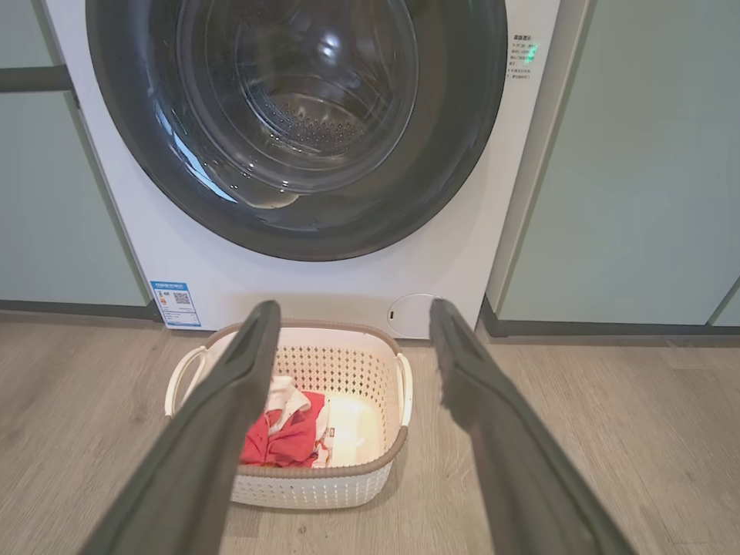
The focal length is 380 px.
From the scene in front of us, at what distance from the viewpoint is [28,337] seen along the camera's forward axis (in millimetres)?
776

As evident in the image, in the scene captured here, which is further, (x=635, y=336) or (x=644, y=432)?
(x=635, y=336)

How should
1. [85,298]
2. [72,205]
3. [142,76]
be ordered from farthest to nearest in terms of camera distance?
[85,298]
[72,205]
[142,76]

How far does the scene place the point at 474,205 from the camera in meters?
0.558

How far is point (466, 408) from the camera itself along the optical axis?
82 mm

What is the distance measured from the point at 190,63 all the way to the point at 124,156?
6.72 inches

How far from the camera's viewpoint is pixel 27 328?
0.798 m

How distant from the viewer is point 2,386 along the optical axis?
67.7 centimetres

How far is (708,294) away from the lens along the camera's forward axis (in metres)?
0.673

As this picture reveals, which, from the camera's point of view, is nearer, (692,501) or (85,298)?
(692,501)

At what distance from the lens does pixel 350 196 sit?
53.6 centimetres

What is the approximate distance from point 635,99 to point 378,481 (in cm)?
57.4

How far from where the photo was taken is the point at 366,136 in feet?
1.664

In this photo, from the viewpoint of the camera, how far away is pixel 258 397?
86 mm

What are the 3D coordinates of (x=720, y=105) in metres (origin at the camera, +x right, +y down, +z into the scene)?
(0.454, -0.223, 0.470)

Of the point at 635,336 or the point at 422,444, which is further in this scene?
the point at 635,336

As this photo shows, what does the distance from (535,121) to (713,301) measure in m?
0.514

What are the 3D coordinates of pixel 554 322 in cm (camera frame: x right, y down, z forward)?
(35.1, 8.6, 72.7)

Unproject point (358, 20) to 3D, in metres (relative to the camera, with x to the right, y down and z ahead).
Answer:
(-0.014, -0.298, 0.428)

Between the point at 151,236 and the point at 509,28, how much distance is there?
59.0 cm

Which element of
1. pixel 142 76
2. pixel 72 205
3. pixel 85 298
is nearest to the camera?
pixel 142 76

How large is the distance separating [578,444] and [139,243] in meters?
0.784

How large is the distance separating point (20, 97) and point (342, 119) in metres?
0.438
